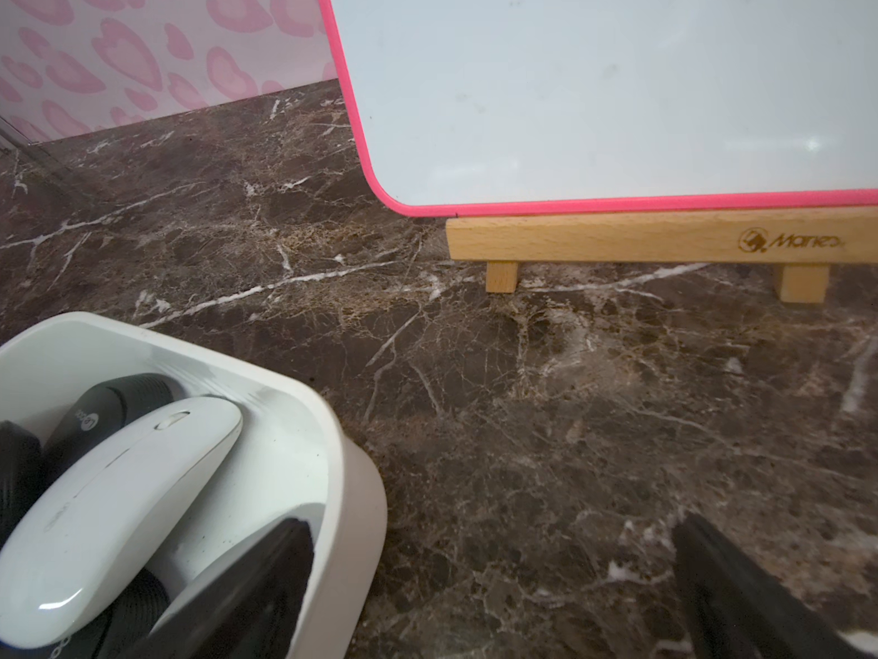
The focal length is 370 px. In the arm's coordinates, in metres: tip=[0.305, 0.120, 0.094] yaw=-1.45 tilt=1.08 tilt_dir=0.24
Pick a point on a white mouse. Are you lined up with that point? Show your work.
White mouse: pixel (99, 523)
Where the gripper would land, going straight down: (530, 567)
Error right in the picture ≈ -0.177 m
Error up in the picture ≈ 0.011 m
Picture right, in the arm's axes = (cos(yaw), sin(yaw)) = (cos(-1.45), sin(-1.45)) = (0.121, -0.993)
Picture up, in the arm's axes = (-sin(yaw), cos(yaw)) = (0.993, 0.121)
Move = error right * picture right + error up * picture up = -0.177 * (0.121, -0.993) + 0.011 * (0.993, 0.121) = (-0.010, 0.177) m
Goal = tip + move = (0.305, 0.120) + (-0.010, 0.177) = (0.295, 0.297) m
Distance to move = sqrt((-0.010)^2 + 0.177^2) = 0.177 m
Lined up (within 0.02 m)? 0.177 >= 0.02, so no
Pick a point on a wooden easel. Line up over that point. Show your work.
Wooden easel: pixel (799, 240)
Where the gripper would land, going straight down: (530, 567)
Error right in the picture ≈ 0.122 m
Error up in the picture ≈ 0.101 m
Picture right, in the arm's axes = (cos(yaw), sin(yaw)) = (cos(-1.45), sin(-1.45)) = (0.121, -0.993)
Picture up, in the arm's axes = (-sin(yaw), cos(yaw)) = (0.993, 0.121)
Move = error right * picture right + error up * picture up = 0.122 * (0.121, -0.993) + 0.101 * (0.993, 0.121) = (0.115, -0.109) m
Goal = tip + move = (0.305, 0.120) + (0.115, -0.109) = (0.420, 0.011) m
Distance to move = sqrt(0.115^2 + (-0.109)^2) = 0.158 m
Lined up before moving (within 0.02 m)? 0.158 >= 0.02, so no
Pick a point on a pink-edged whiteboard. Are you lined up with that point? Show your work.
Pink-edged whiteboard: pixel (536, 101)
Where the gripper would land, going straight down: (530, 567)
Error right in the picture ≈ 0.025 m
Error up in the picture ≈ 0.158 m
Picture right, in the arm's axes = (cos(yaw), sin(yaw)) = (cos(-1.45), sin(-1.45)) = (0.121, -0.993)
Picture up, in the arm's axes = (-sin(yaw), cos(yaw)) = (0.993, 0.121)
Move = error right * picture right + error up * picture up = 0.025 * (0.121, -0.993) + 0.158 * (0.993, 0.121) = (0.160, -0.006) m
Goal = tip + move = (0.305, 0.120) + (0.160, -0.006) = (0.465, 0.114) m
Distance to move = sqrt(0.160^2 + (-0.006)^2) = 0.160 m
Lined up (within 0.02 m)? 0.160 >= 0.02, so no
